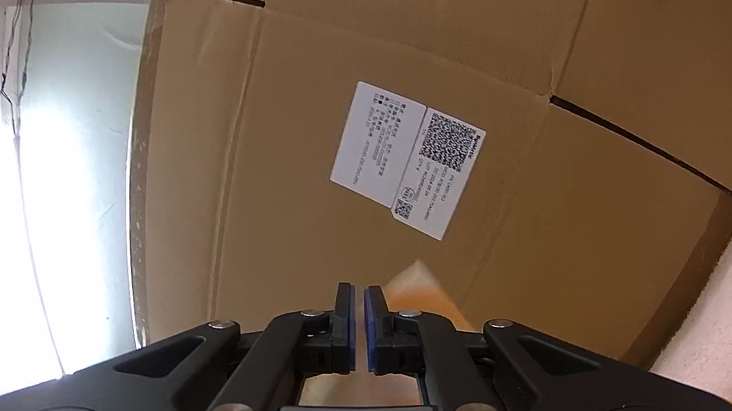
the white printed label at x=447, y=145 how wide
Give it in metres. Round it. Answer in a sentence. A grasp on the white printed label at x=447, y=145 requires a jaw opening of about 0.04 metres.
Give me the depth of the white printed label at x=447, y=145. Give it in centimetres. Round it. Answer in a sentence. The distance from the camera to the white printed label at x=447, y=145 is 26 centimetres.
